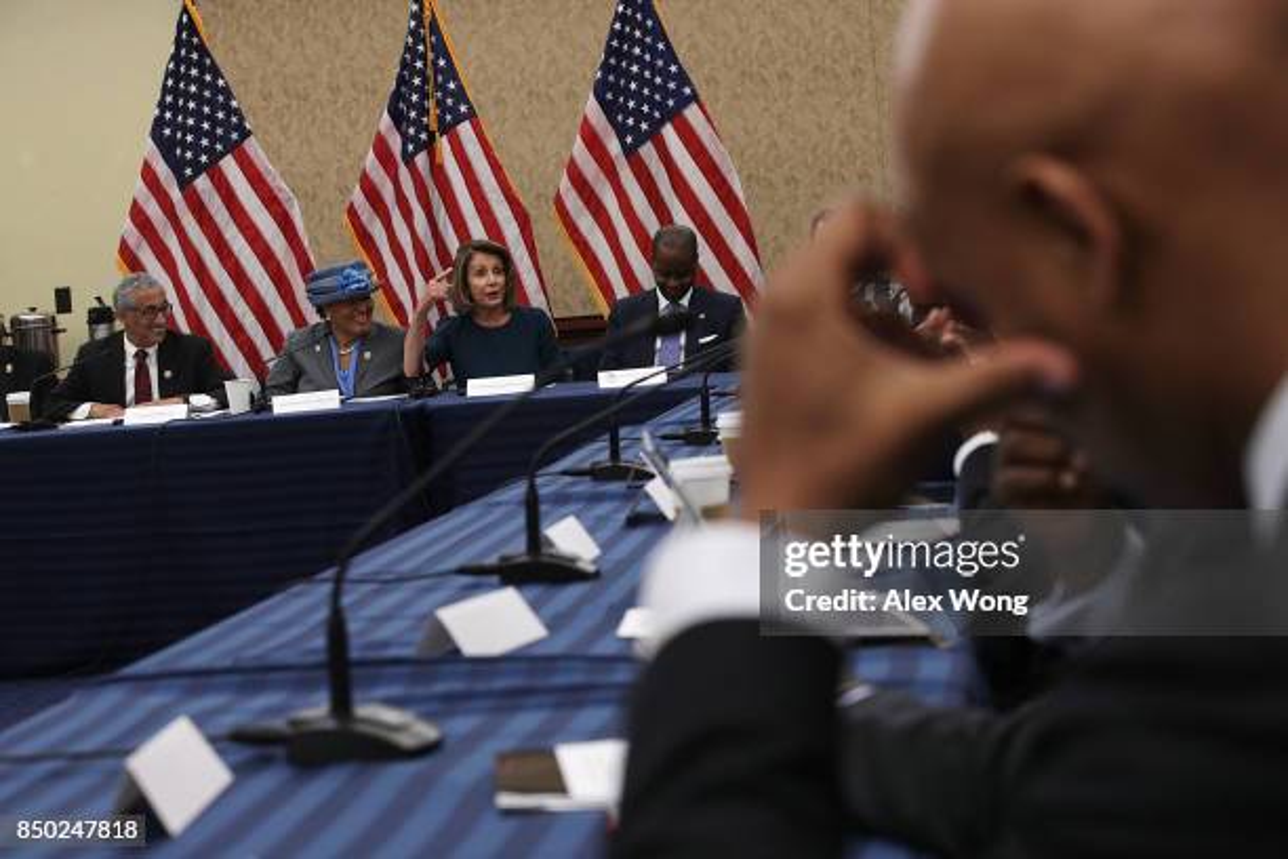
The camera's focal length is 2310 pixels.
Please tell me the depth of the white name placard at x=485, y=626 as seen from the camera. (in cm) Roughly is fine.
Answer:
262
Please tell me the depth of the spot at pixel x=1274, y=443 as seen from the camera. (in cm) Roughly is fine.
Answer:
136
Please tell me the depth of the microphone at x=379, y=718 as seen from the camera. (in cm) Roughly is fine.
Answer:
226
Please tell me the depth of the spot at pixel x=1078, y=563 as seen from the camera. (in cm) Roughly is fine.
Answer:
220
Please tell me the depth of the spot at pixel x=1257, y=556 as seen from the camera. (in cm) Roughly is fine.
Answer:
140
